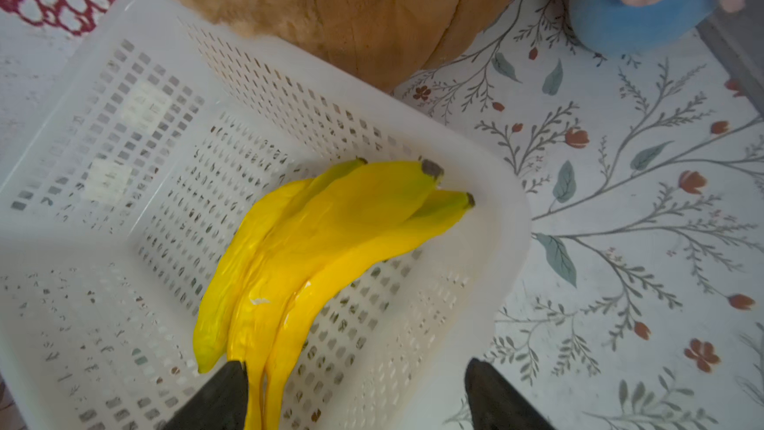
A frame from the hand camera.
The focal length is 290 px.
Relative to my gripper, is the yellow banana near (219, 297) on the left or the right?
Left.
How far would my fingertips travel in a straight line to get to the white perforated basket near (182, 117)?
316mm.
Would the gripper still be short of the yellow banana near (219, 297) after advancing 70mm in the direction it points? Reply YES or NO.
YES.
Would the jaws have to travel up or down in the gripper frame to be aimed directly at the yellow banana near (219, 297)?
Down.
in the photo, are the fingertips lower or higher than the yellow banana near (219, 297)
Lower.
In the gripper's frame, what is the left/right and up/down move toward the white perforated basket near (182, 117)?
Left by 187mm, up by 35mm.
